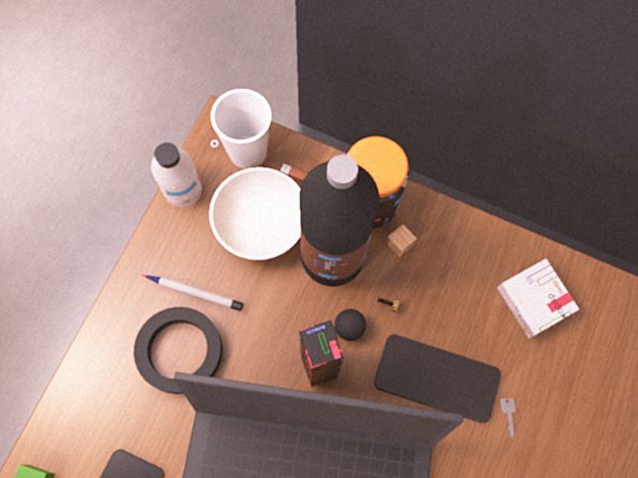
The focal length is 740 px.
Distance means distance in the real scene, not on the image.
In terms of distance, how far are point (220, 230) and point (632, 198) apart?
88.9 centimetres

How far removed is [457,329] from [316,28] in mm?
687

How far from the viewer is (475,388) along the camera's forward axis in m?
0.962

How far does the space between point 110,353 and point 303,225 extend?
33.8cm

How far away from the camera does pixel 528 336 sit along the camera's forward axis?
3.237 feet

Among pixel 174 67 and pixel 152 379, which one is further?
pixel 174 67

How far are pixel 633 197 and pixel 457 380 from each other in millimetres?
712

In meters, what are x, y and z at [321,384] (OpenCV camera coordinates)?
(0.003, 0.192, 0.970)

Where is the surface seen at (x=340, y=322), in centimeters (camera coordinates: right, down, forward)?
(2.8, 10.8, 95.7)

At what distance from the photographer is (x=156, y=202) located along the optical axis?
1043 millimetres

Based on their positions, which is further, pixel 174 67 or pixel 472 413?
pixel 174 67

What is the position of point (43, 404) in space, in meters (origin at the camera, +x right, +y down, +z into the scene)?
(-0.351, 0.212, 0.959)

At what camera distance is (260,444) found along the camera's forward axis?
3.066 ft

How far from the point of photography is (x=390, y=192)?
91.3cm

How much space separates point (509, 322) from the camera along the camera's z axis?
0.998m

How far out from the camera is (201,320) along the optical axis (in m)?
0.970

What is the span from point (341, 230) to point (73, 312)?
3.519 feet

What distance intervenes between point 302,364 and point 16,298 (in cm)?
96.1

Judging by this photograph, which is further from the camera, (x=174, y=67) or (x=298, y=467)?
(x=174, y=67)

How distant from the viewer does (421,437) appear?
2.893 feet

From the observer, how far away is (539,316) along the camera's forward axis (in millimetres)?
973
